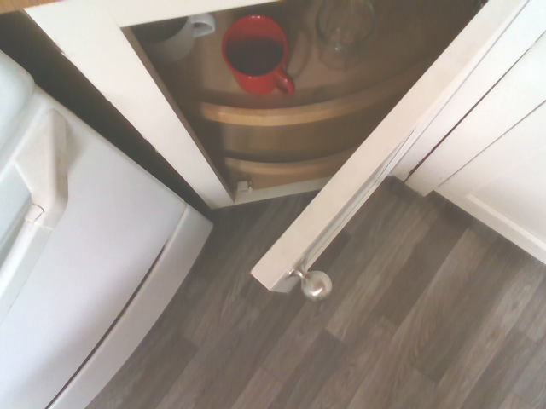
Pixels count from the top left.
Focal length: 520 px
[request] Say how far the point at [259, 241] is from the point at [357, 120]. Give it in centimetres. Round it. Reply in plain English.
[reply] About 35 centimeters, straight-line.
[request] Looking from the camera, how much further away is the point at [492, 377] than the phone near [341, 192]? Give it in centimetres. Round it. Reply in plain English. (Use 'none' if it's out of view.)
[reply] none
